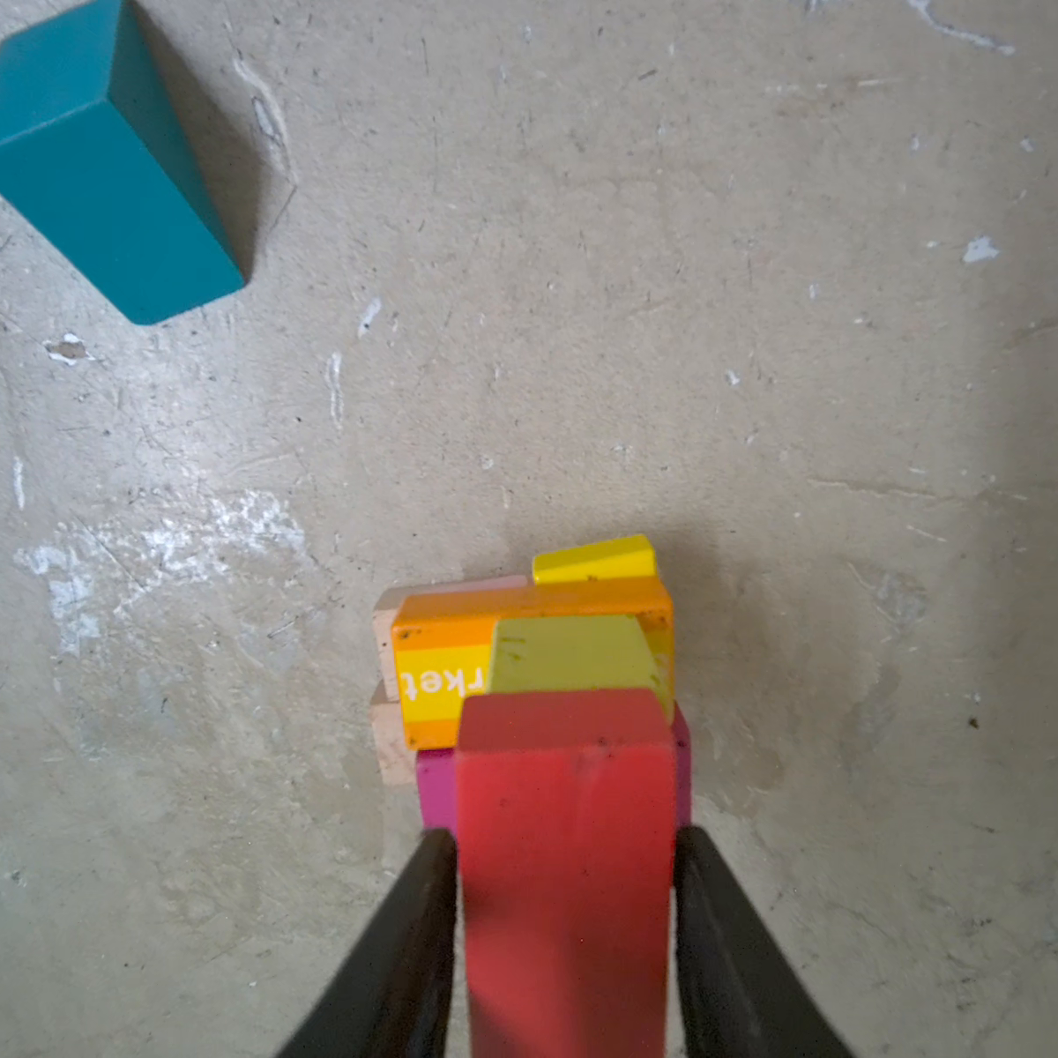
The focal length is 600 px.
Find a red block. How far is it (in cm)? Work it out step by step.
Pixel: (566, 758)
Endpoints: (462, 876), (671, 872)
Size in pixels = √((671 − 462)² + (876 − 872)²) = 209 px
Physical size ≈ 2.8 cm
Depth = focal length × physical size ÷ size in pixels = 600 × 2.8 ÷ 209 = 8.0 cm
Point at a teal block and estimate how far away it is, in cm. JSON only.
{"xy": [78, 145], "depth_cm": 11.3}
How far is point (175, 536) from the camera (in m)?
0.157
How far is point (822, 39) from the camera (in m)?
0.134
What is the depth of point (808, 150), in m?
0.140
